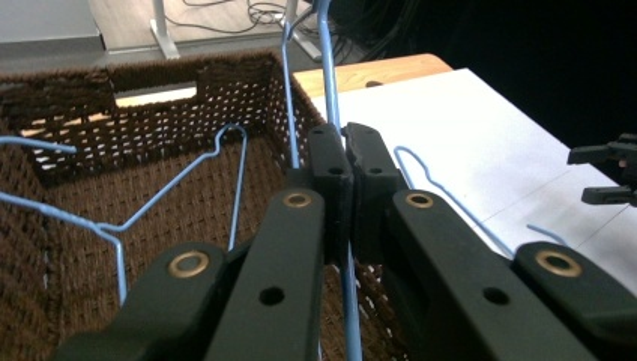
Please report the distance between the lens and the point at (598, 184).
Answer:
0.553 m.
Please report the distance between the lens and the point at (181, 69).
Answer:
0.328 m.
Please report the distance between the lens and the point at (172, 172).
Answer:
0.373 m.
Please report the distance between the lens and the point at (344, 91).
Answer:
0.599 m.
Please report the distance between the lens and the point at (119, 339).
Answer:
0.046 m.
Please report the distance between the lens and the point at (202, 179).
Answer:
0.376 m.
